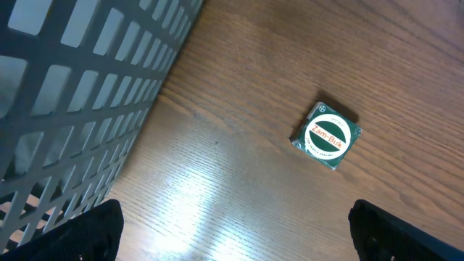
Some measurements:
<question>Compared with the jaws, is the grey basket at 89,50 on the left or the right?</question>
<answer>left</answer>
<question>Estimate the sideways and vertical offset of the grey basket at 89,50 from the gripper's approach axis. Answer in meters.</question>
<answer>0.075 left and 0.056 up</answer>
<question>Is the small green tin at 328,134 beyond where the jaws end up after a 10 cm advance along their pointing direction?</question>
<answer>Yes.</answer>
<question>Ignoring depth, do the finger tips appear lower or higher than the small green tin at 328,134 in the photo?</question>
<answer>Lower.</answer>
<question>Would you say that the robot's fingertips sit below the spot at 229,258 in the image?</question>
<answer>No.</answer>
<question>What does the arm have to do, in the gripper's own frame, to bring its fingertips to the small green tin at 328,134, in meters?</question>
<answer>0.116 right, 0.058 down and 0.187 forward</answer>
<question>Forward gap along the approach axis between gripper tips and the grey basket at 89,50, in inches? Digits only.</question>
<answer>2.3</answer>
